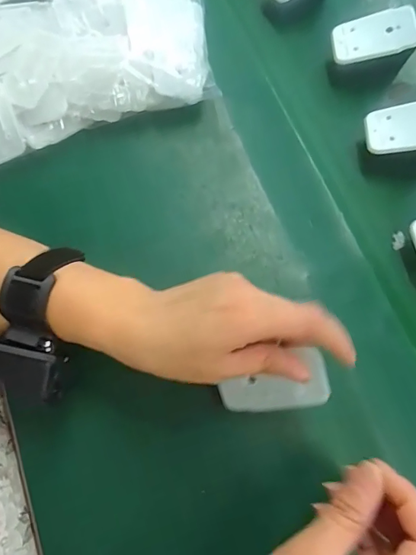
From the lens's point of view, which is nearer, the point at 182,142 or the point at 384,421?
the point at 384,421

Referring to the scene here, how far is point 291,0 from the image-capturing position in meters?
0.409

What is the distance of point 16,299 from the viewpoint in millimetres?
259

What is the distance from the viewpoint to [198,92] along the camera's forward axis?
358mm

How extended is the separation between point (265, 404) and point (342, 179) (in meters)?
0.211

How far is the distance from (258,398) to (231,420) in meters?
0.044

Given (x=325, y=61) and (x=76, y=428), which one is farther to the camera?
(x=325, y=61)

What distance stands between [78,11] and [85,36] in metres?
0.033

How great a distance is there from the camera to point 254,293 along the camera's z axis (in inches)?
9.65

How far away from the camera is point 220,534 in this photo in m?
0.283

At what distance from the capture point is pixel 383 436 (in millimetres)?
302

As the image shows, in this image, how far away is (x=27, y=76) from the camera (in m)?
0.351

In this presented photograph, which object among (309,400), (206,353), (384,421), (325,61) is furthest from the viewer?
(325,61)

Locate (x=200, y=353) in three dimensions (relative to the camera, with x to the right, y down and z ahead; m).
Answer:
(-0.005, 0.043, 0.237)

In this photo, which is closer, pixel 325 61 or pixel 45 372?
pixel 45 372

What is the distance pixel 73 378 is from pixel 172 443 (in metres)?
0.088

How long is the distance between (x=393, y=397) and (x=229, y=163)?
8.82 inches

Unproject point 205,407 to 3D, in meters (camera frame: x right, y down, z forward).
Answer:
(-0.003, 0.099, 0.321)

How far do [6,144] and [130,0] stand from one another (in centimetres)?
17.3

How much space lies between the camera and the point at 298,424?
0.311 meters

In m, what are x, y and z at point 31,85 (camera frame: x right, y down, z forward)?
(-0.150, -0.162, 0.347)

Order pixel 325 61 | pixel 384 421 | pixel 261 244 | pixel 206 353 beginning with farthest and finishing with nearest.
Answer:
1. pixel 325 61
2. pixel 261 244
3. pixel 384 421
4. pixel 206 353

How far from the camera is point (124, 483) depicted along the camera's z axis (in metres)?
0.298
